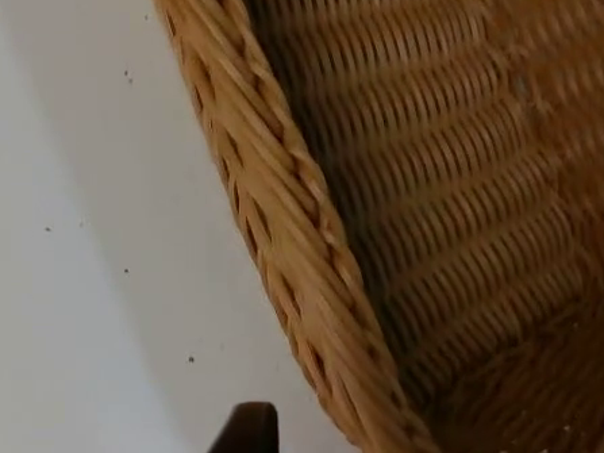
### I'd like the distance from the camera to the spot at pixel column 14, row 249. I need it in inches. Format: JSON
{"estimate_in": 9.6}

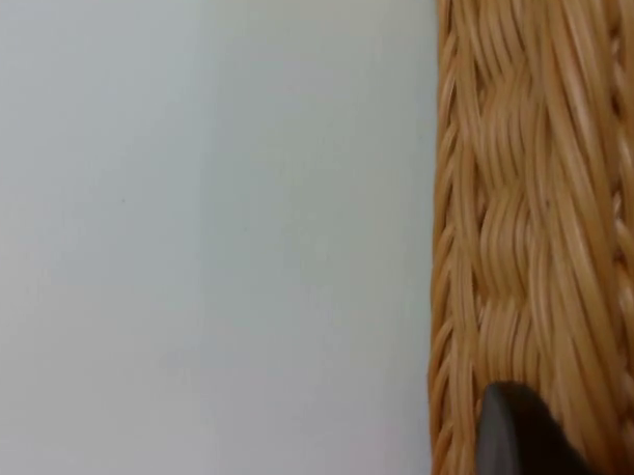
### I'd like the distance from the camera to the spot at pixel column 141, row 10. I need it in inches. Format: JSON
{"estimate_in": 6.4}

